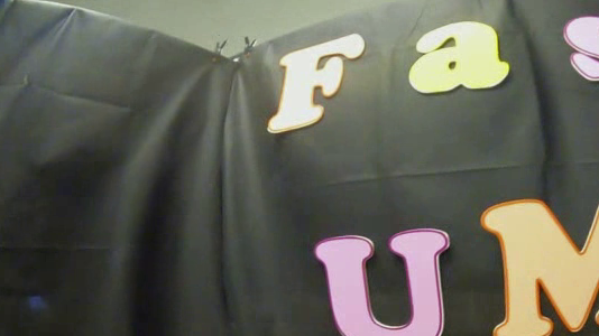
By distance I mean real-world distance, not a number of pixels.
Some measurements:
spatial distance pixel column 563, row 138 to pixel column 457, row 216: 29 centimeters
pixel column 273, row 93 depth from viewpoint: 105 centimeters
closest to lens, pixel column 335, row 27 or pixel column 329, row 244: pixel column 329, row 244
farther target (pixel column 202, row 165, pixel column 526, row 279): pixel column 202, row 165
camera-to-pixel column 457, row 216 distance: 63 centimeters
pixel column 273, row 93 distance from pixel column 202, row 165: 30 centimeters
